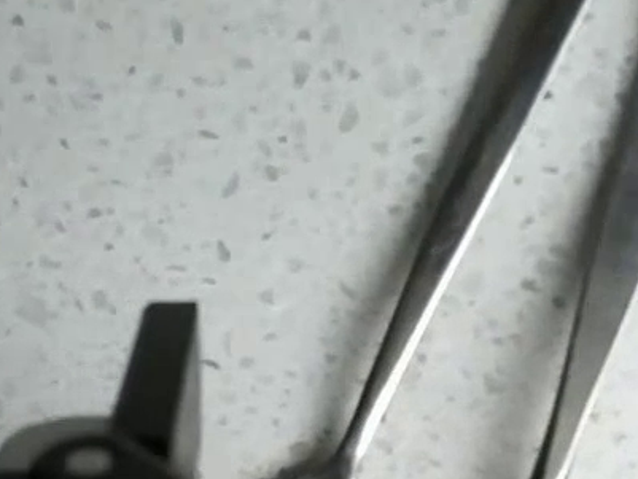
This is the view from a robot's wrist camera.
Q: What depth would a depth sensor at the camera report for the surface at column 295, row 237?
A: about 21.5 centimetres
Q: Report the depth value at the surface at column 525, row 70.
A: about 19.8 centimetres
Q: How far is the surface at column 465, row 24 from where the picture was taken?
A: about 19.8 centimetres
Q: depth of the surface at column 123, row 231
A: about 21.8 centimetres
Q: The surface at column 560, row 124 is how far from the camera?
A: about 20.2 centimetres
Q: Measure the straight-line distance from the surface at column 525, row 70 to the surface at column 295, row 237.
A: about 5.1 centimetres
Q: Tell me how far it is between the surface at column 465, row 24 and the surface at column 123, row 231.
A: about 7.4 centimetres
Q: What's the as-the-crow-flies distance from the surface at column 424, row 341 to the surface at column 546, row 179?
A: about 3.8 centimetres
